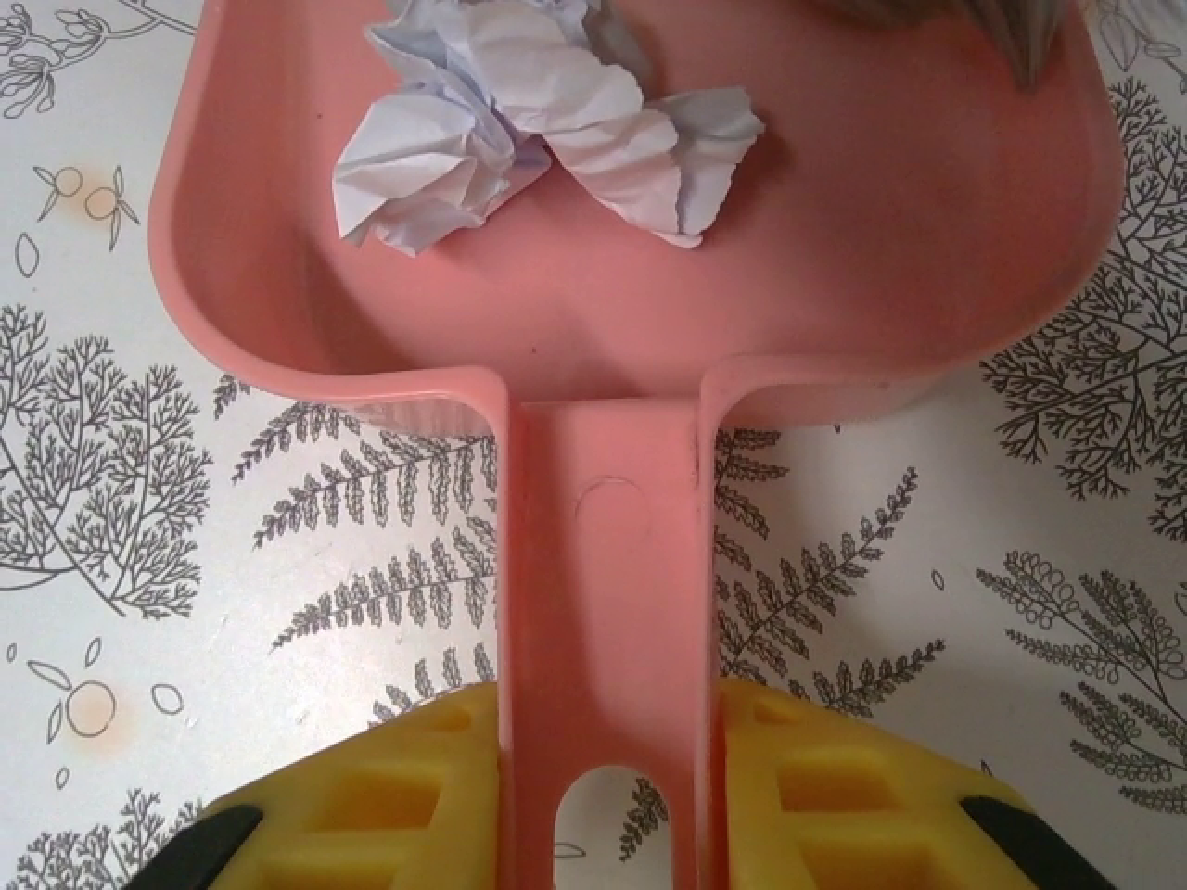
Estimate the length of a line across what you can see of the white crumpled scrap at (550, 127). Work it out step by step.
Physical span: about 6.4 cm
Edges: (358, 127), (761, 127)
Span in pixels = 761 - 358 = 403 px
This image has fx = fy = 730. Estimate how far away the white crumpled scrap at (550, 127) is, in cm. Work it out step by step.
Distance from the camera = focal length * physical span / span in pixels = 730 * 6.4 / 403 = 11.6 cm
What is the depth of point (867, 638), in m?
0.118
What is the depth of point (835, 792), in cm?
7.2
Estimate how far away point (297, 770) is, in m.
0.072
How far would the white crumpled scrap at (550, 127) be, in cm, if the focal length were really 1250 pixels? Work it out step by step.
Distance from the camera = focal length * physical span / span in pixels = 1250 * 6.4 / 403 = 19.9 cm
